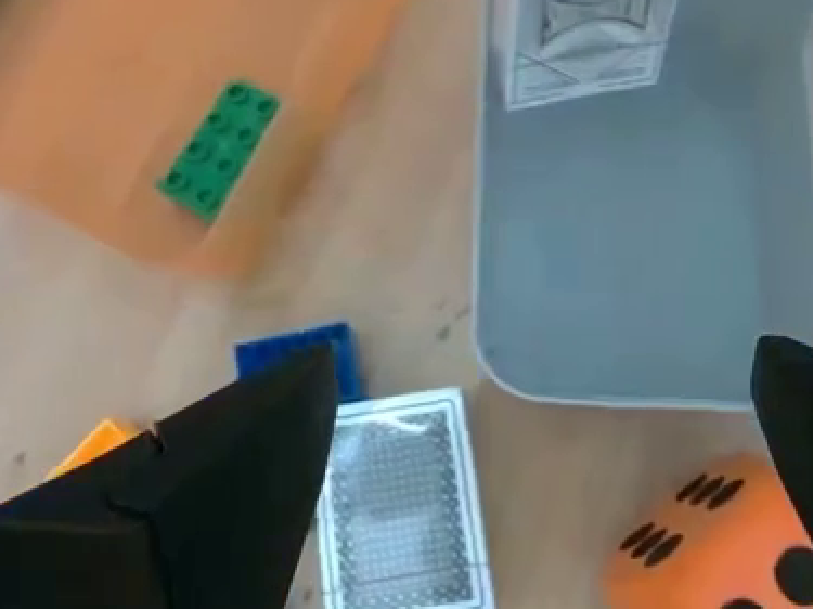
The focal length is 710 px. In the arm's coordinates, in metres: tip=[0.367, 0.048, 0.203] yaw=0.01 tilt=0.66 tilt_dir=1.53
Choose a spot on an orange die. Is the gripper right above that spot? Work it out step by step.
Orange die: pixel (733, 547)
Where the gripper would land: (485, 429)
Error right in the picture ≈ 0.075 m
Error up in the picture ≈ -0.040 m
Picture right, in the arm's axes = (cos(yaw), sin(yaw)) = (cos(0.01), sin(0.01)) = (1.000, 0.010)
Picture up, in the arm's axes = (-sin(yaw), cos(yaw)) = (-0.010, 1.000)
Move = error right * picture right + error up * picture up = 0.075 * (1.000, 0.010) + (-0.040) * (-0.010, 1.000) = (0.075, -0.039) m
New position = tip + move = (0.367, 0.048) + (0.075, -0.039) = (0.442, 0.009) m
Distance to move = sqrt(0.075^2 + (-0.039)^2) = 0.085 m
Lined up (within 0.02 m)? 0.085 >= 0.02, so no
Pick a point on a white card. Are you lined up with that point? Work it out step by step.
White card: pixel (404, 503)
Where the gripper would land: (485, 429)
Error right in the picture ≈ -0.033 m
Error up in the picture ≈ -0.030 m
Picture right, in the arm's axes = (cos(yaw), sin(yaw)) = (cos(0.01), sin(0.01)) = (1.000, 0.010)
Picture up, in the arm's axes = (-sin(yaw), cos(yaw)) = (-0.010, 1.000)
Move = error right * picture right + error up * picture up = -0.033 * (1.000, 0.010) + (-0.030) * (-0.010, 1.000) = (-0.033, -0.030) m
New position = tip + move = (0.367, 0.048) + (-0.033, -0.030) = (0.334, 0.018) m
Distance to move = sqrt((-0.033)^2 + (-0.030)^2) = 0.045 m
Lined up (within 0.02 m)? 0.045 >= 0.02, so no
